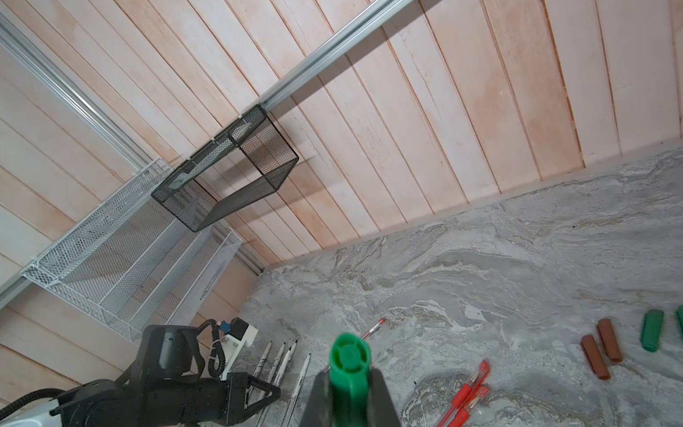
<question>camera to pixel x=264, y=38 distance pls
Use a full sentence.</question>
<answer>Relative to the camera, pixel x=264, y=38 sits at a depth of 557 mm.</answer>
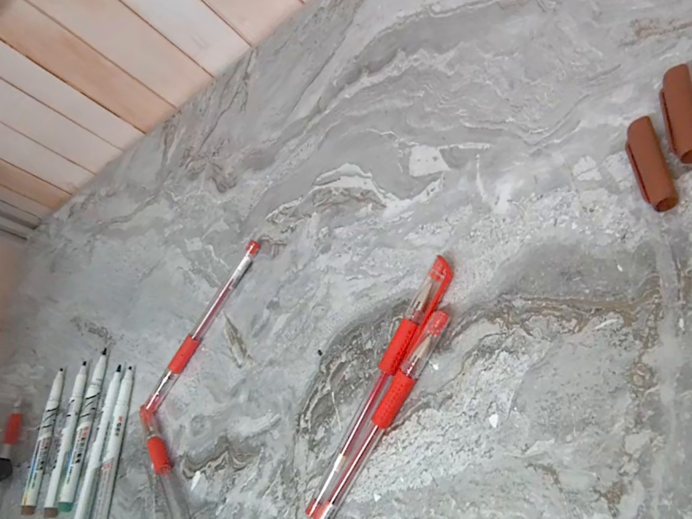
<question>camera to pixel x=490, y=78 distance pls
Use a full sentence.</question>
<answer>Relative to the camera, pixel x=490, y=78 sits at a depth of 344 mm.</answer>
